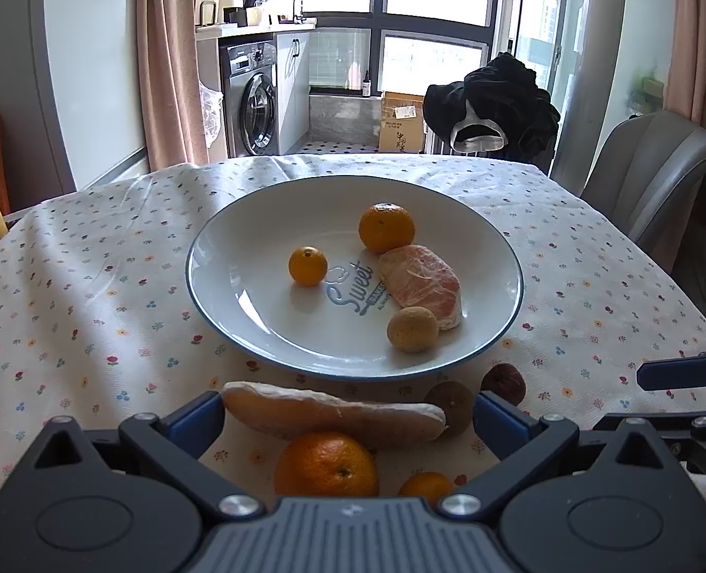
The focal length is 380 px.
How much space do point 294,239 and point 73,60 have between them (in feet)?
2.803

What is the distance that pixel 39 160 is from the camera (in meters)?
0.653

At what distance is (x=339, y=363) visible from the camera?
0.645 ft

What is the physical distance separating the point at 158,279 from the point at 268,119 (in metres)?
1.849

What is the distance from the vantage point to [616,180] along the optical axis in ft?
3.144

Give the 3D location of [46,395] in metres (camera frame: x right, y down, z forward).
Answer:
(-0.185, 0.063, 0.166)

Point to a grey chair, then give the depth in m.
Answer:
(651, 168), 0.804 m

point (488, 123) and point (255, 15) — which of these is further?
point (255, 15)

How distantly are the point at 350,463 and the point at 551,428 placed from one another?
0.075m

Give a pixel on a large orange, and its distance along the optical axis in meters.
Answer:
(327, 467), 0.125 meters

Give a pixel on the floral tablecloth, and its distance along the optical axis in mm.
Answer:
(74, 296), 220 mm

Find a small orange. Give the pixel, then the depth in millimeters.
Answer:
(426, 487), 135 millimeters

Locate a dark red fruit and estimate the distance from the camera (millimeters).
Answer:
(504, 383), 177 millimeters

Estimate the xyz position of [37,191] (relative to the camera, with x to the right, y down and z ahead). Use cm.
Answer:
(-80.1, -25.6, 69.6)

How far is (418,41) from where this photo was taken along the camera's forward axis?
2.277 meters

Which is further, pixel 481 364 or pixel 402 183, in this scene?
pixel 402 183

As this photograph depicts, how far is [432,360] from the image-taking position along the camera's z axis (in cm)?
18.5

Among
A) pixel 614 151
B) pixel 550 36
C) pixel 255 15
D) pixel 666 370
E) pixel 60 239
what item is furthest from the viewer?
pixel 255 15

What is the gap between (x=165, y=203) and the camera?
0.353m

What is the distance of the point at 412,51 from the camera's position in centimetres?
233.9

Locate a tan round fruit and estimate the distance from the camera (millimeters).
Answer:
(412, 329), 198 millimeters

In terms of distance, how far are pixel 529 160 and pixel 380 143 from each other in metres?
1.471

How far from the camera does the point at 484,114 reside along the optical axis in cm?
105.2
